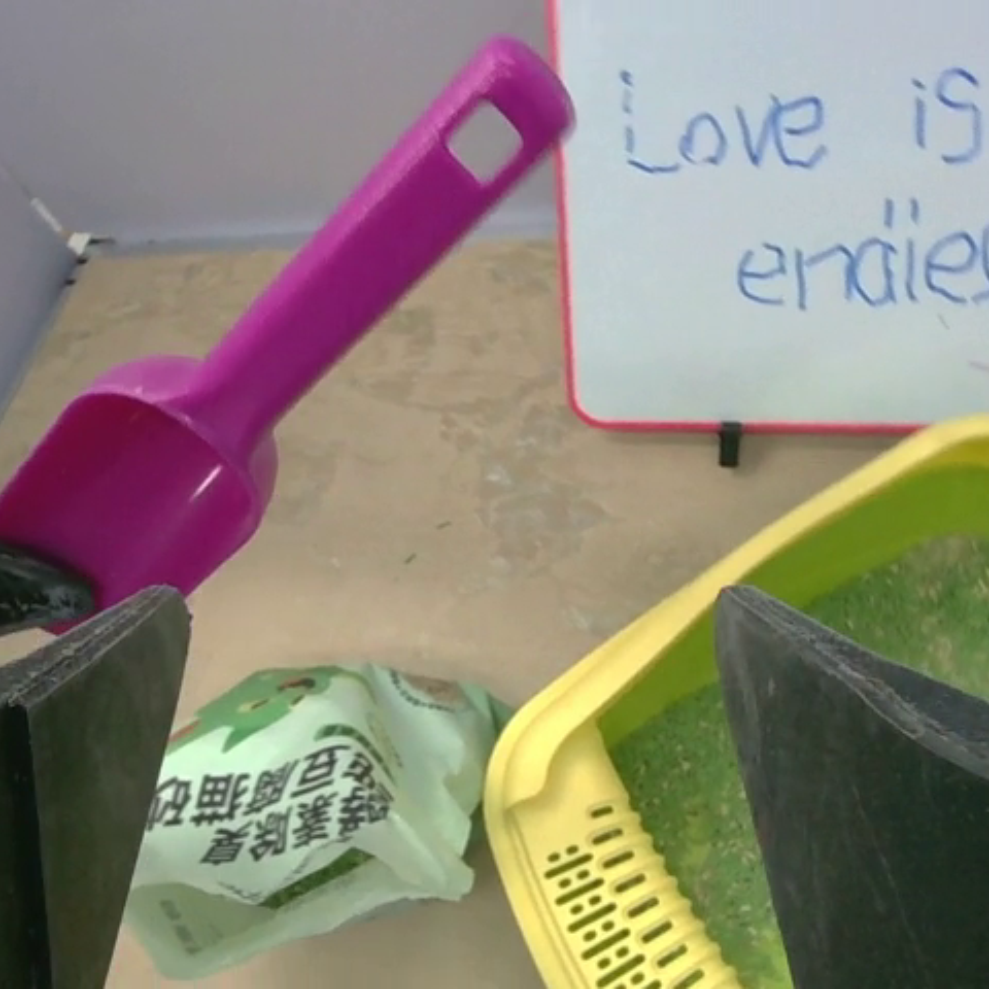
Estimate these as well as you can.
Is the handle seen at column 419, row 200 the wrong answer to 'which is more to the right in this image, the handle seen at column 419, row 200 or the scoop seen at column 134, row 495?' no
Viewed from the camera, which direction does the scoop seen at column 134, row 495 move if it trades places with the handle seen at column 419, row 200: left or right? right
